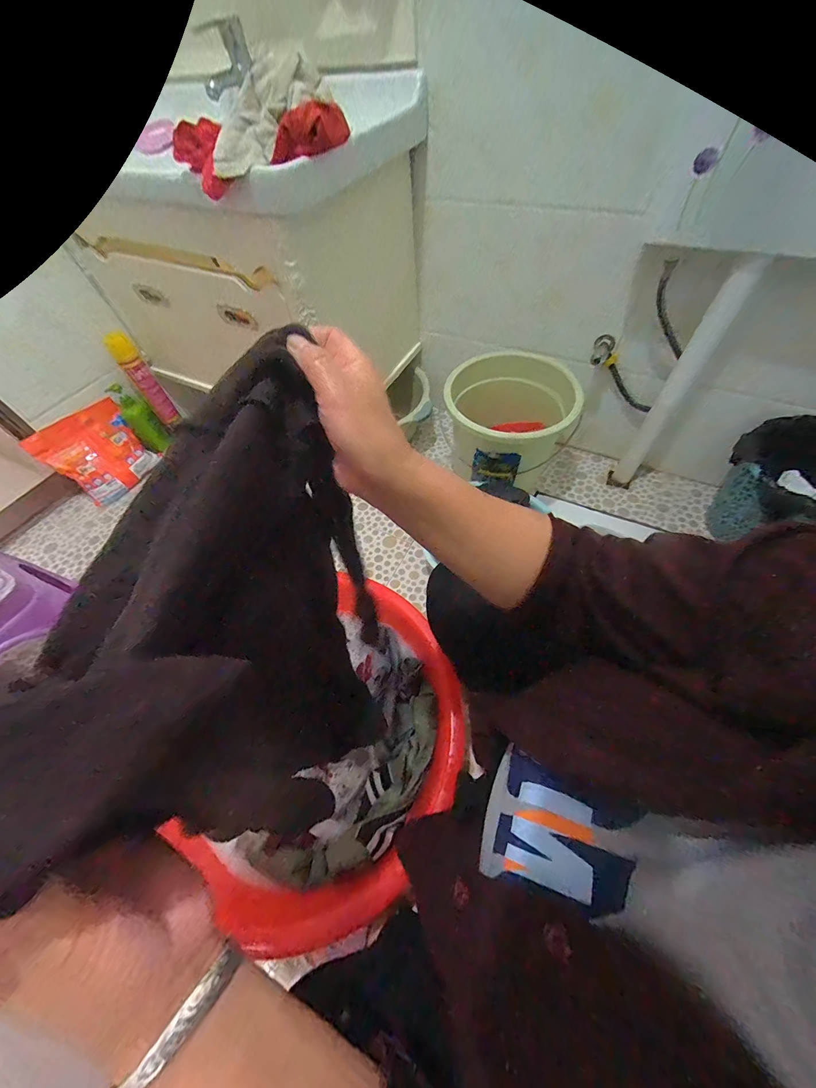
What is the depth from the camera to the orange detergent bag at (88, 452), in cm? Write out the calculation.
Edges: (63, 417), (122, 496)
Physical span parallel to the image plane ~ 30.9 cm
Apparent span = sqrt((122 - 63)**2 + (496 - 417)**2) = 99 px
Focal length ~ 360 px
Distance from the camera = focal length * physical span / apparent span = 360 * 30.9 / 99 = 112.4 cm
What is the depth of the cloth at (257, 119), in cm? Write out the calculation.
Edges: (201, 185), (323, 84)
Physical span parallel to the image plane ~ 23.9 cm
Apparent span = sqrt((323 - 201)**2 + (185 - 84)**2) = 158 px
Distance from the camera = focal length * physical span / apparent span = 360 * 23.9 / 158 = 54.5 cm
